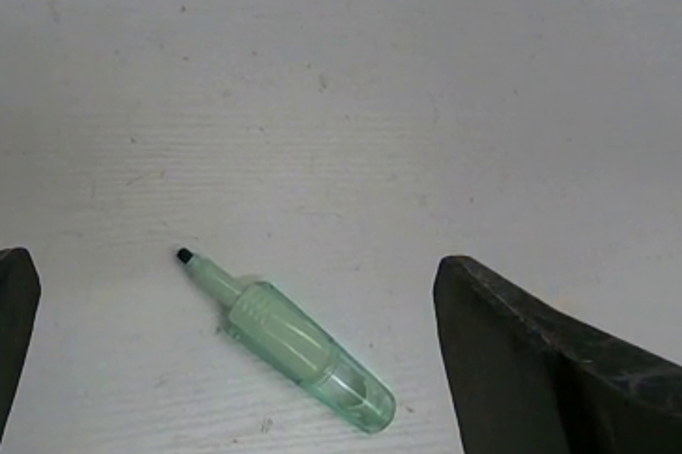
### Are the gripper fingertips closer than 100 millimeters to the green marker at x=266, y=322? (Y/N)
N

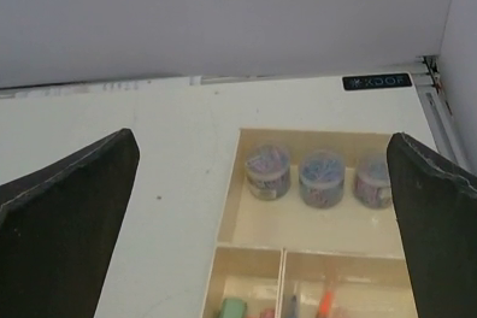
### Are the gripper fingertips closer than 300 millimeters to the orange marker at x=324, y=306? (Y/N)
N

